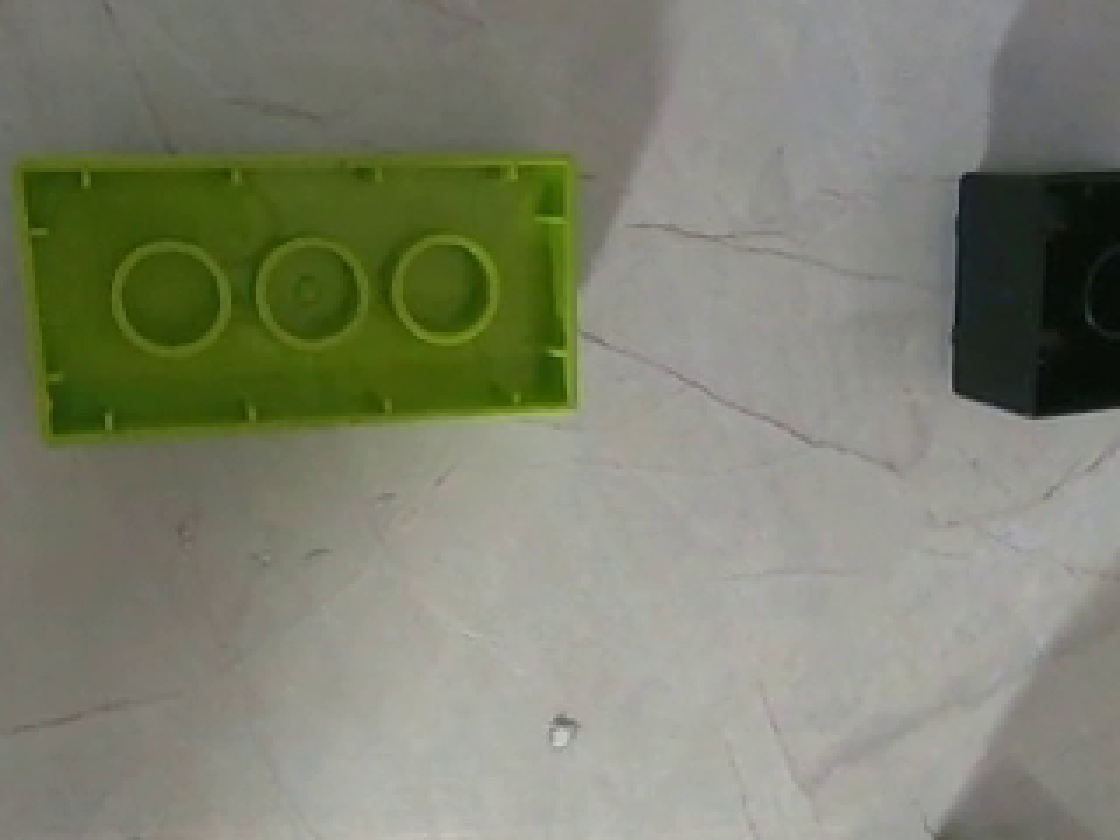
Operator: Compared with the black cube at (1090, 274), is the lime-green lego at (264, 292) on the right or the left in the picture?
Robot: Left.
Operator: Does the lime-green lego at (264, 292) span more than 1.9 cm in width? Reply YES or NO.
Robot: YES.
